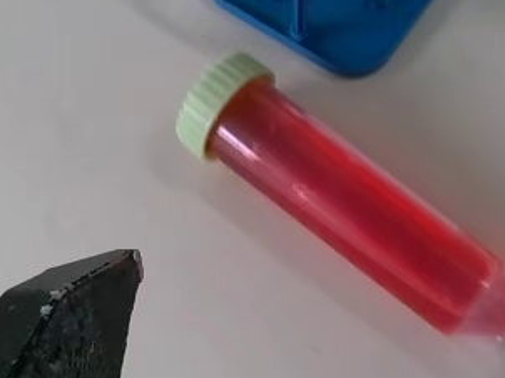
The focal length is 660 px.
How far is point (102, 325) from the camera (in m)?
0.084
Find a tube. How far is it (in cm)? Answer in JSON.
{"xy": [350, 203], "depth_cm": 18.6}
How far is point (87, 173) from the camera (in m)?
0.210
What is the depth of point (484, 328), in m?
0.183
